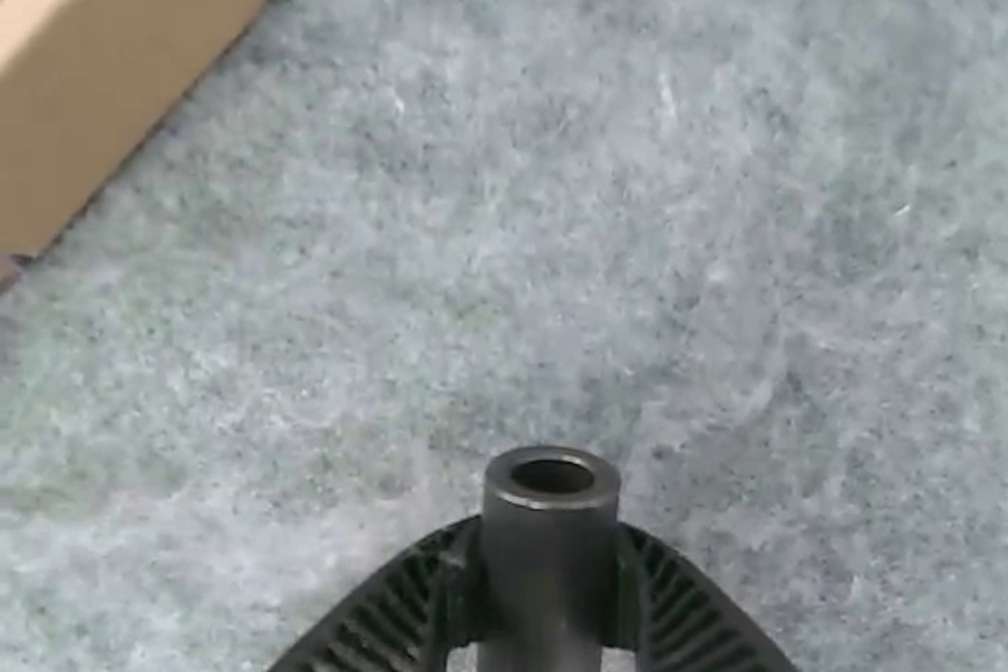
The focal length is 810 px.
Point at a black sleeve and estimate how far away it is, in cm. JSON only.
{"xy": [546, 616], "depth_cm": 11.5}
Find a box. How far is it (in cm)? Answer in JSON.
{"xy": [82, 71], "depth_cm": 11.4}
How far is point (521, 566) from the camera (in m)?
0.11
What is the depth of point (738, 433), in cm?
15.0
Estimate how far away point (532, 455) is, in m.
0.12
